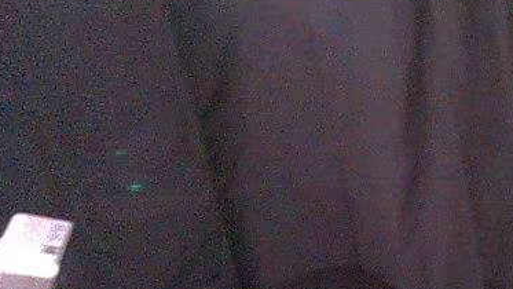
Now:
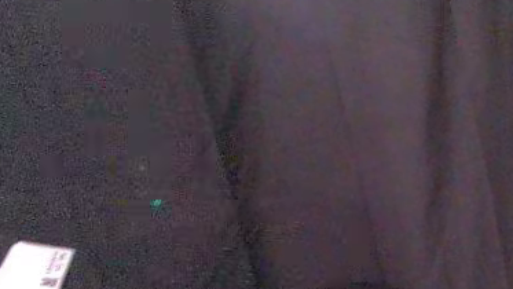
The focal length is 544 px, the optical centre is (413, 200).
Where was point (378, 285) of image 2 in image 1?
[356, 271]
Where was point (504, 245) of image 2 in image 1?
[478, 234]
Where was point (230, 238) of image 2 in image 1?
[210, 222]
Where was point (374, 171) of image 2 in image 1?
[353, 159]
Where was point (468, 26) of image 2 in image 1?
[447, 20]
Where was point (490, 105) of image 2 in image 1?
[467, 97]
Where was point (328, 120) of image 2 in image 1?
[308, 108]
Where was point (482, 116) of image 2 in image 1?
[459, 108]
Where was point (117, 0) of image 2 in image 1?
out of view
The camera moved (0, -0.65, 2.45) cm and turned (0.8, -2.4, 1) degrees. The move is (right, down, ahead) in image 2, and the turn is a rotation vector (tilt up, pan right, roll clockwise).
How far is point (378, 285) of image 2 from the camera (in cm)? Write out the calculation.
In image 1: (356, 271)
Lens distortion: small
Without the rotation = (356, 271) rotated by (-0.8, 2.4, -1) degrees = (380, 279)
Disparity in y = 279 - 285 = -6 px, too small to triangulate
Estimated depth ≈ 85.0 cm
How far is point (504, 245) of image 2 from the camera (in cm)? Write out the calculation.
In image 1: (478, 234)
Lens distortion: small
Without the rotation = (478, 234) rotated by (-0.8, 2.4, -1) degrees = (502, 241)
Disparity in y = 241 - 245 = -4 px, too small to triangulate
Estimated depth ≈ 89.3 cm
